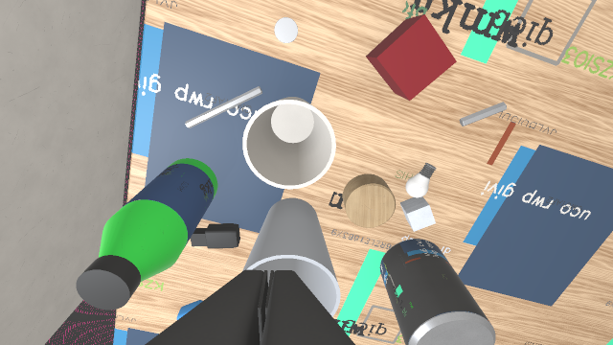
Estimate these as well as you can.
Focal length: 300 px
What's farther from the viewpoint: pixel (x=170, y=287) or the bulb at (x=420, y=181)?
pixel (x=170, y=287)

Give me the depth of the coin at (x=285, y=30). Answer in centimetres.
25.8 centimetres

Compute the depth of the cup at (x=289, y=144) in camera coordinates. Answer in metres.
0.291 metres

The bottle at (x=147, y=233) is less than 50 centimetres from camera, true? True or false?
true

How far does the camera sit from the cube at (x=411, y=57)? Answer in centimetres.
22.9 centimetres

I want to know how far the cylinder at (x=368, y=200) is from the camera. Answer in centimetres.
29.4 centimetres

